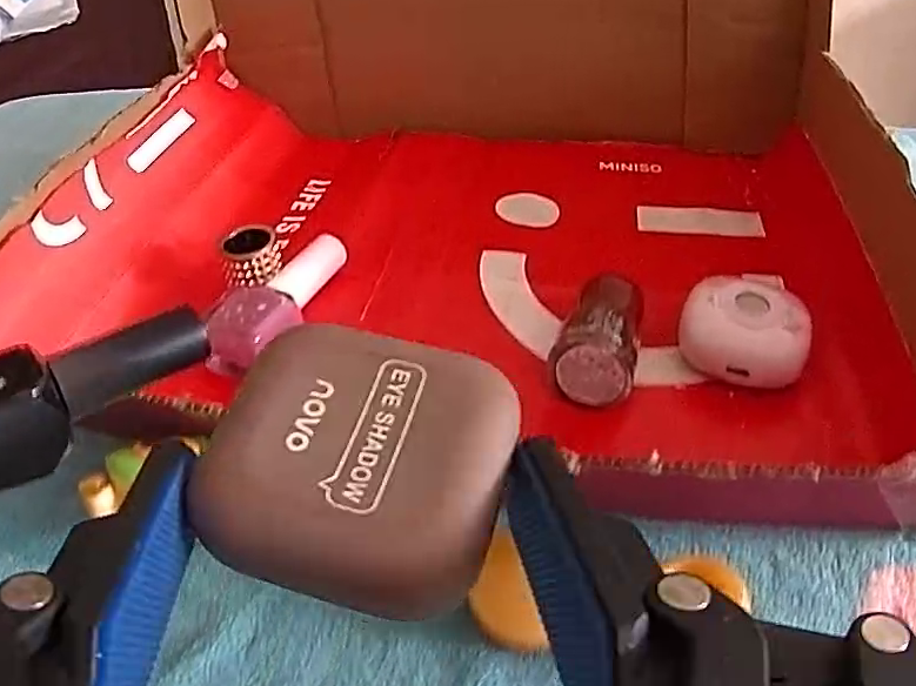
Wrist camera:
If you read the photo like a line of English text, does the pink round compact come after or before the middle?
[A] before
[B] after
[B] after
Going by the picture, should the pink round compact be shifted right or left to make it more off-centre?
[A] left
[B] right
[B] right
